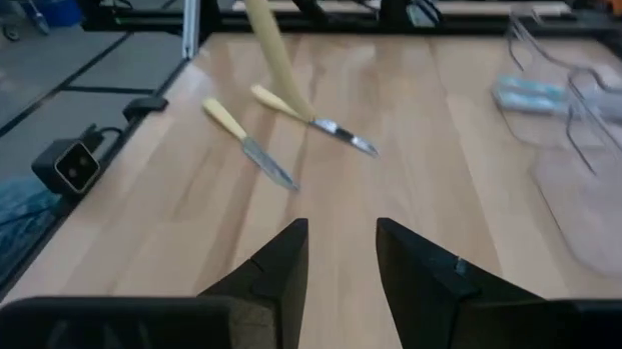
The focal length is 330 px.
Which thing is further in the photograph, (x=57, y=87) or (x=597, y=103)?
(x=57, y=87)

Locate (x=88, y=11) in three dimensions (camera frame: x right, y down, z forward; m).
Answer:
(-0.445, -0.327, 0.636)

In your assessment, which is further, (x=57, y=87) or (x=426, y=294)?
(x=57, y=87)

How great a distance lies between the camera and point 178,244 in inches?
11.70

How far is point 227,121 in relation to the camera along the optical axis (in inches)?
16.47

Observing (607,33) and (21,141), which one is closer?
(607,33)

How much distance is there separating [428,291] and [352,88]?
17.38 inches

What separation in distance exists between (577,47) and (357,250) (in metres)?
0.572

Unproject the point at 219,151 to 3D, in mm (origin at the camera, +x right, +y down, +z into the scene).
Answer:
(-109, -28, 387)

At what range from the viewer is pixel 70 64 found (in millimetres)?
2369

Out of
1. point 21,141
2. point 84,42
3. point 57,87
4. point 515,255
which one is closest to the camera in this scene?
point 515,255

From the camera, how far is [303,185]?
345 mm

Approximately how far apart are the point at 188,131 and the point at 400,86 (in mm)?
308

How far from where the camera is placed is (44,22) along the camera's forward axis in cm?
275.3

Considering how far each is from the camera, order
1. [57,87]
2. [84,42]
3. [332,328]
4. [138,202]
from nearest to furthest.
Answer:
1. [332,328]
2. [138,202]
3. [57,87]
4. [84,42]

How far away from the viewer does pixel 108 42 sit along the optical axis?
8.673ft

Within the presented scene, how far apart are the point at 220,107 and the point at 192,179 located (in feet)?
0.416

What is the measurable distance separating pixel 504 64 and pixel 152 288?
58.2 centimetres

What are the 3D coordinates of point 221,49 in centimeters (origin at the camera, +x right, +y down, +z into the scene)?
(-16.3, -22.9, 58.7)

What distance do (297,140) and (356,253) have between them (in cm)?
16.9

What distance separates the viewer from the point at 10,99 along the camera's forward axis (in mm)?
2029

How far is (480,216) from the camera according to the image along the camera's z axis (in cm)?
31.1

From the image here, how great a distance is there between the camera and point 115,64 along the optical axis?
2384mm
